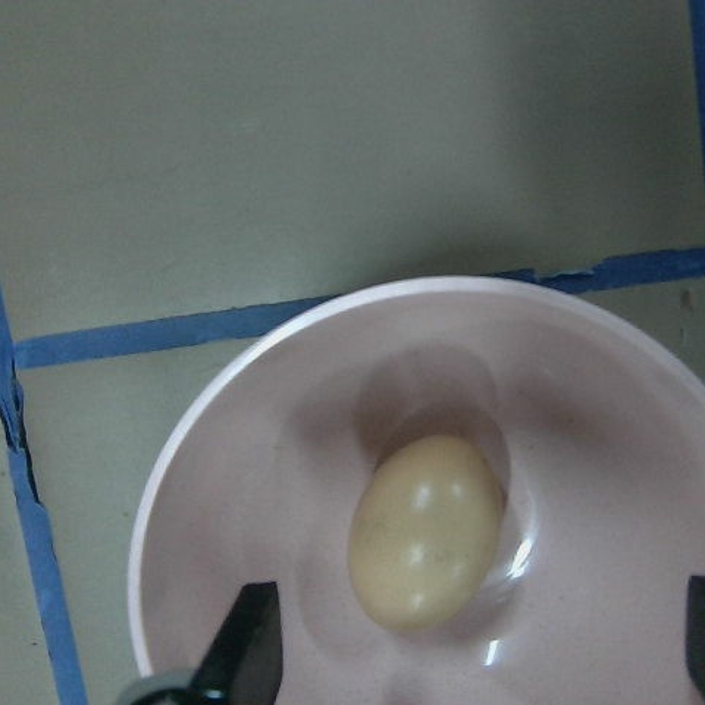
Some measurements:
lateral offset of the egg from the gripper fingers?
1.1 centimetres to the left.

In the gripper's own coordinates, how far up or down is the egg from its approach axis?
1.0 centimetres up.

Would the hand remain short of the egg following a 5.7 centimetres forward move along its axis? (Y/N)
N.

